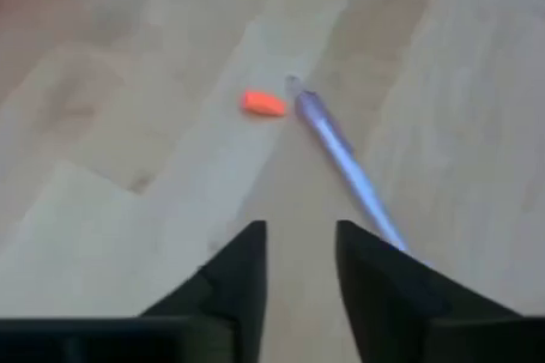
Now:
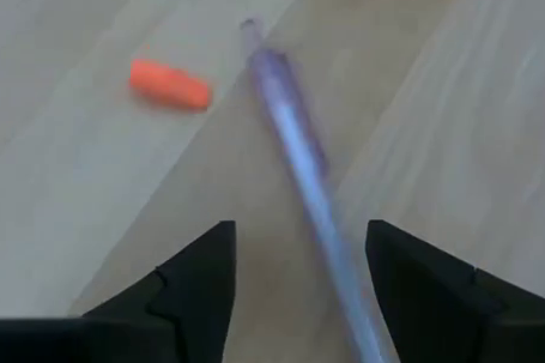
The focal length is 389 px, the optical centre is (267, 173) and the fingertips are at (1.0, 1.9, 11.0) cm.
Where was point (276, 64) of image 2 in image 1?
[311, 97]
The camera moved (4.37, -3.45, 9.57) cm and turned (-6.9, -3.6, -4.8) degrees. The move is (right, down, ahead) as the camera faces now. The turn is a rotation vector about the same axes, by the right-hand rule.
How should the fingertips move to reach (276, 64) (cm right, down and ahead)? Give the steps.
Match in image 1: (311, 97)
Lens distortion: small
Without the rotation = (311, 97) rotated by (6.9, 3.6, 4.8) degrees = (346, 51)
Disparity in x = 346 - 276 = 70 px
Pixels from centre = 346 - 267 = 79 px
Depth = (focal length * move right - pixels from centre * move ahead) / disparity = (389 * 4.37 - 79 * 9.57) / 70 = (1699.93 - 756.03) / 70 = 943.9 / 70 = 13.5 cm
Right of the camera = (x - centre x) * depth / focal length = (276 - 267) * 13.5 / 389 = 0.3 cm
Down from the camera = (y - centre y) * depth / focal length = (64 - 173) * 13.5 / 389 = -3.8 cm
From the fingertips = (right, down, depth) - fingertips = (0.3, -3.8, 13.5) - (1.0, 1.9, 11.0) = (-0.7, -5.7, 2.5) cm
Between the fingers? no
